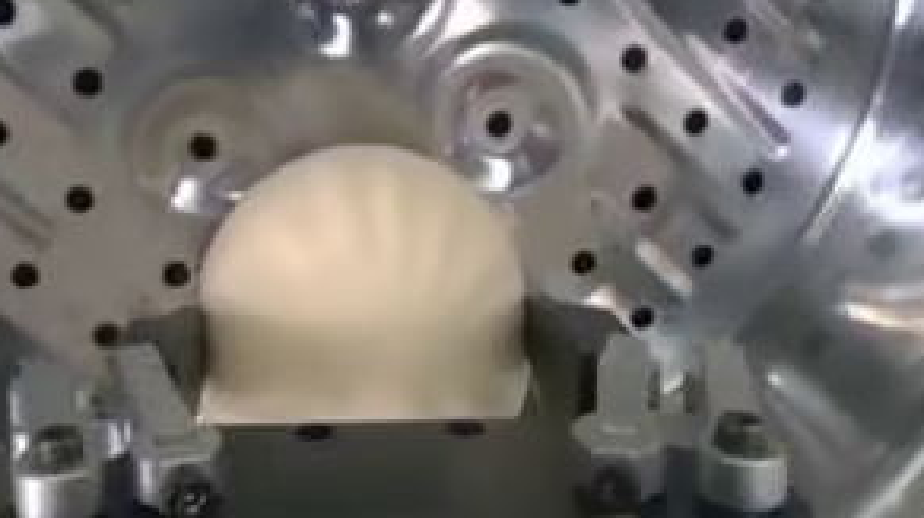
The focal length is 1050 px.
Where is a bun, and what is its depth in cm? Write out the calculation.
Position in the image: (360, 281)
Edges: (202, 286), (522, 279)
Size in pixels = sqrt((522 - 202)^2 + (286 - 279)^2) = 320 px
Physical size: about 7.3 cm
Depth = focal length * physical size / size in pixels = 1050 * 7.3 / 320 = 24.0 cm
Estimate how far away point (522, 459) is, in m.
0.162
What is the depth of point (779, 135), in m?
0.271
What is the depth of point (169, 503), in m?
0.151
